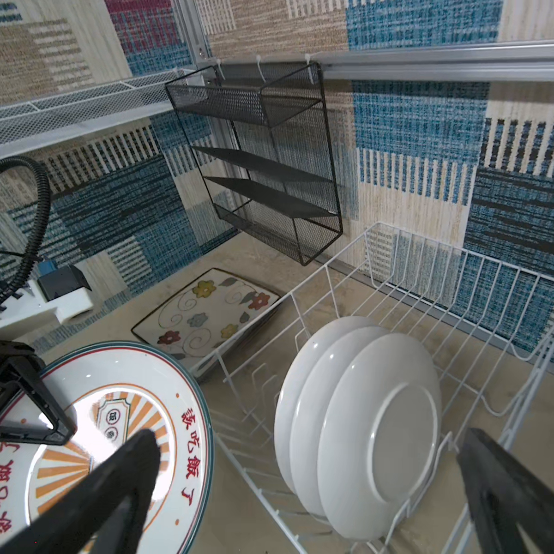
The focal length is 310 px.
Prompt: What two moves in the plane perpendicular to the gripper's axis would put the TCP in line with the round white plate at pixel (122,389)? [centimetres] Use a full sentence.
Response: To center the round white plate at pixel (122,389) on the tool axis, the gripper moves 17.2 cm left and 13.3 cm down.

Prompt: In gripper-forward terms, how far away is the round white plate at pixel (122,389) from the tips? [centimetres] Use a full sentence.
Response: Only counting the approach direction, the round white plate at pixel (122,389) is forward of the fingertip plane by 15.3 cm.

